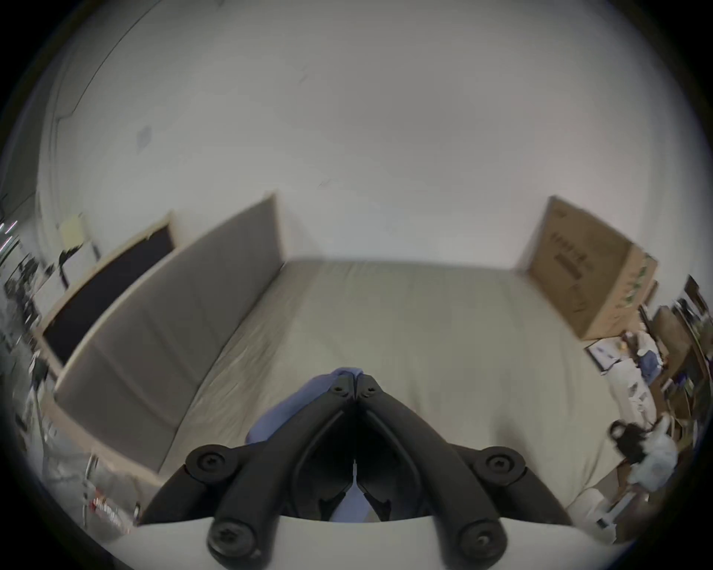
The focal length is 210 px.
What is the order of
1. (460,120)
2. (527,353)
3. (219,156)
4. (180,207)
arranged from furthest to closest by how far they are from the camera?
(180,207) → (219,156) → (460,120) → (527,353)

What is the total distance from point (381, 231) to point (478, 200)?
526mm

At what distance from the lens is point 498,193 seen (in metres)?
0.85

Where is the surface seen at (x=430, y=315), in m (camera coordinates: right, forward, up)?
(0.280, 0.766, -0.113)

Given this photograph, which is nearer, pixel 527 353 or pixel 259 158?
pixel 527 353

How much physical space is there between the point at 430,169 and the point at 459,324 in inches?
27.43

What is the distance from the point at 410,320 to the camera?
2.443ft

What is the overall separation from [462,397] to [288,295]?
0.76 m

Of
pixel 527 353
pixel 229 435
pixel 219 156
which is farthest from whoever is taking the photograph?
pixel 219 156

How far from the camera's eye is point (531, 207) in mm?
844

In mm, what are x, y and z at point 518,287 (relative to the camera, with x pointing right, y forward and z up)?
(864, 911, -6)

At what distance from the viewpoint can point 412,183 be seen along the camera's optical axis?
0.89 meters

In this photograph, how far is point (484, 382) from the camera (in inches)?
20.02

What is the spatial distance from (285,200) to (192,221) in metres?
0.71

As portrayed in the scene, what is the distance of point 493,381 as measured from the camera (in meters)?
0.51

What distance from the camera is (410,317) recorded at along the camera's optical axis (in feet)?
2.49

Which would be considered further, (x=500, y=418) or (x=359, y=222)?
(x=359, y=222)

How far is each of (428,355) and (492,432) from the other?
308 millimetres

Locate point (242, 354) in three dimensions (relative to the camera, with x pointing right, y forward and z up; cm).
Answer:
(-38.3, 61.6, -23.0)

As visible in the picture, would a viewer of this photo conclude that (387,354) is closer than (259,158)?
Yes

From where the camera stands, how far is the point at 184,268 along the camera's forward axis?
0.45 meters

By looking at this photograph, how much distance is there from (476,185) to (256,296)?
3.782 ft

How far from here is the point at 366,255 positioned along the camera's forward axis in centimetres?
113.3
